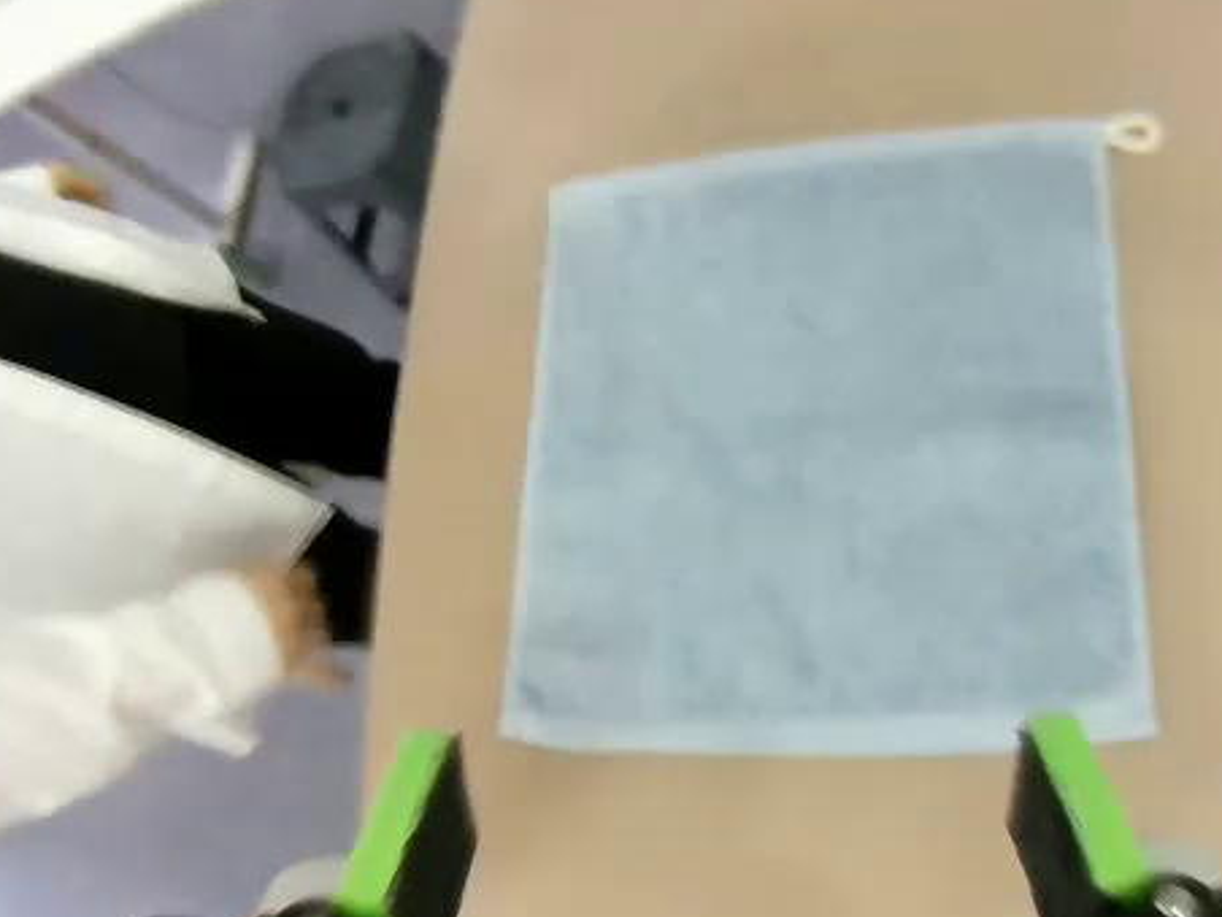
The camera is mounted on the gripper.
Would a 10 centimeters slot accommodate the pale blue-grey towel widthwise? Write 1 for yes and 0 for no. 0
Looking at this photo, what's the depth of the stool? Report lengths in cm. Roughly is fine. 133 centimeters
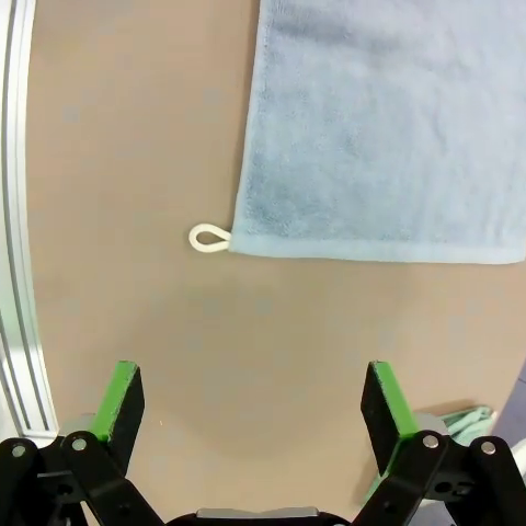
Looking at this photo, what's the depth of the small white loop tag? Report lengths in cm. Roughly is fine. 30 centimeters
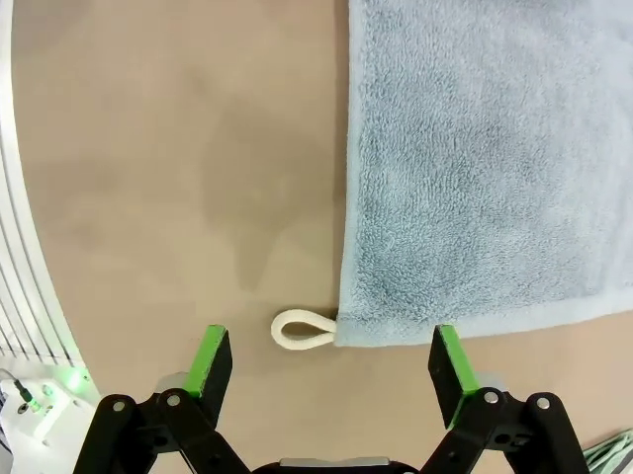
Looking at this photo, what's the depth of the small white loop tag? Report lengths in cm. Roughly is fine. 17 centimeters
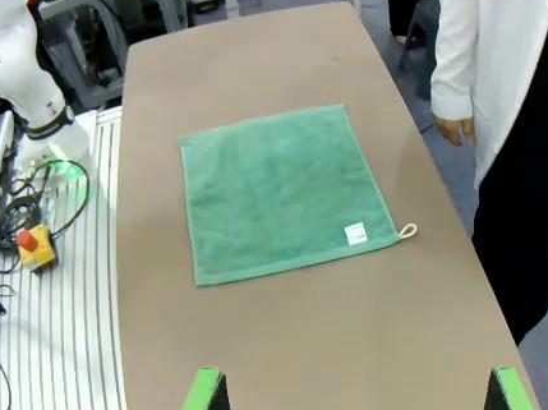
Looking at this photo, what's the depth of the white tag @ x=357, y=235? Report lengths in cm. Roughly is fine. 77 centimeters
